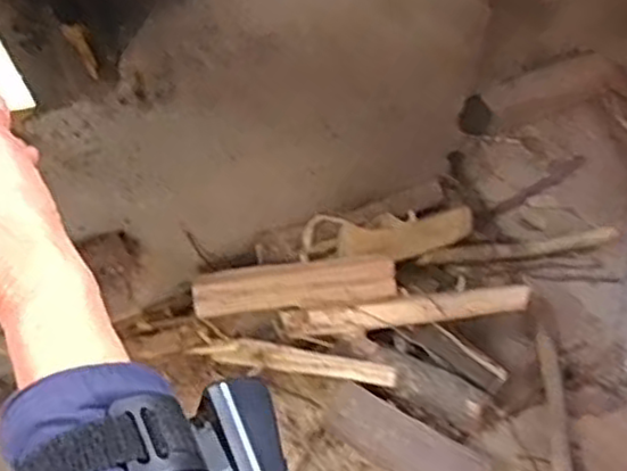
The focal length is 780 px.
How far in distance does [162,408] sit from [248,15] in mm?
347

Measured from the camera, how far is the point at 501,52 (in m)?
0.88

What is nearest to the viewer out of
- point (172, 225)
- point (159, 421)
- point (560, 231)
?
point (159, 421)

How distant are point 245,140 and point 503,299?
0.29 m

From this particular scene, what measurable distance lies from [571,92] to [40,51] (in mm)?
650

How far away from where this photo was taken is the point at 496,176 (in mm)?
938

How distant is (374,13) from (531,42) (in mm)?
347

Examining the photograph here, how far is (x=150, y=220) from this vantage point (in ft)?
2.36

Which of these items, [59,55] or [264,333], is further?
[264,333]

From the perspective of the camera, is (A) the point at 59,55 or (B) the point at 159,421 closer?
(B) the point at 159,421

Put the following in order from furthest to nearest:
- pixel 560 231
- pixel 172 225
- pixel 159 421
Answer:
pixel 560 231
pixel 172 225
pixel 159 421

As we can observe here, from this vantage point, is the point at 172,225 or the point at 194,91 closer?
the point at 194,91

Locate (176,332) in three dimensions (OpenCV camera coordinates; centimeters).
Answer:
(-14.3, 10.1, 81.0)

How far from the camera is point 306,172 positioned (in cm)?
75.9

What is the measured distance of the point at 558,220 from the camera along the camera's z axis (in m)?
0.91

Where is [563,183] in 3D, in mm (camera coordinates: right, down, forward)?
(292, -61, 939)

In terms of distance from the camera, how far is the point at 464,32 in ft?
2.24

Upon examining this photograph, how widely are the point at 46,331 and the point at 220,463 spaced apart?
88mm

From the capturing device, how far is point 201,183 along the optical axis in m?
0.71

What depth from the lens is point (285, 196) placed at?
78.3 centimetres

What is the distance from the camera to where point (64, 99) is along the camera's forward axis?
1.831ft

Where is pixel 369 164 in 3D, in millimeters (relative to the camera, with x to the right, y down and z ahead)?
(55, -71, 788)

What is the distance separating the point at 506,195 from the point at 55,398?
72.8cm
